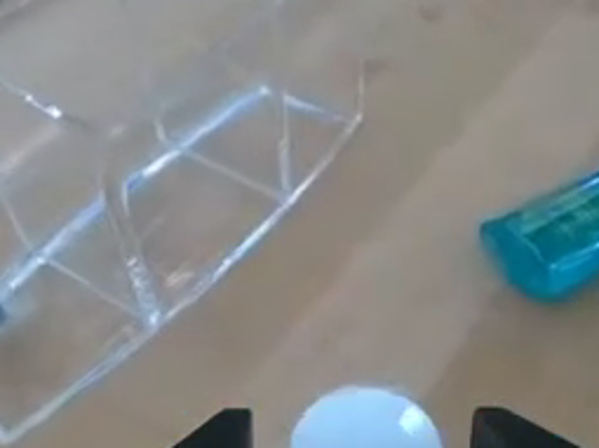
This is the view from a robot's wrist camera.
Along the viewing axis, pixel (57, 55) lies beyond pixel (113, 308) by 11.2 centimeters.
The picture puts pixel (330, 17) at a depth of 36.1 centimeters.
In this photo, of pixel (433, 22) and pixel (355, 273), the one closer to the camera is pixel (355, 273).
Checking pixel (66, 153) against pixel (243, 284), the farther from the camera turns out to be pixel (66, 153).
